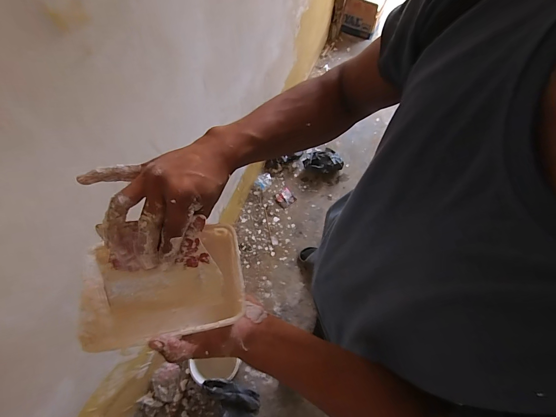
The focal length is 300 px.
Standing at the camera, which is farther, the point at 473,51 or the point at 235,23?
the point at 235,23

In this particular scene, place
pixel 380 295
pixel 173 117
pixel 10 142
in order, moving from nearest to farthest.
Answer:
pixel 380 295
pixel 10 142
pixel 173 117

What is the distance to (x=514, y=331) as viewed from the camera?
167mm

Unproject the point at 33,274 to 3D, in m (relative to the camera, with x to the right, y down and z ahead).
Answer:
(-0.366, 0.098, 0.449)

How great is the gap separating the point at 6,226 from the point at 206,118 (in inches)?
20.90

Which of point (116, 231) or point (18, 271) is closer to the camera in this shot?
point (116, 231)

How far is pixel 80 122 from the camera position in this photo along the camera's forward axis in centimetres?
45.6

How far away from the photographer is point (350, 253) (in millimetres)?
405

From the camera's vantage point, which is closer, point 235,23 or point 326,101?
point 326,101

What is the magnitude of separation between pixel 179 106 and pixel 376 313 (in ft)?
1.896

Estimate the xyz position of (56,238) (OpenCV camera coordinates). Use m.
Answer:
(-0.352, 0.047, 0.475)

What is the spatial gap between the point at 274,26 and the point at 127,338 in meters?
1.062

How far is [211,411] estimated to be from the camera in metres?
1.154

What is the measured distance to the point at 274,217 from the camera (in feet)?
4.806

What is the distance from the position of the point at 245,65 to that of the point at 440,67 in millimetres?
789

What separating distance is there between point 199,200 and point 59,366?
1.908ft

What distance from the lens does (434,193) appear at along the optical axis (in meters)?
0.241

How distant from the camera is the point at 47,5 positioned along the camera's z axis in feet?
1.116

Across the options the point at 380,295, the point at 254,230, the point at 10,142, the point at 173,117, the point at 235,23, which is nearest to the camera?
the point at 380,295

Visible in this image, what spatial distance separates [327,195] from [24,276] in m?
1.270

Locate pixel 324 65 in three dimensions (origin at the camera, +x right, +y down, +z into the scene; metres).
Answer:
(0.284, -0.871, 1.827)

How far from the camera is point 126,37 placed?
1.455 feet

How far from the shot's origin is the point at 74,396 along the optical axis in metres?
0.698
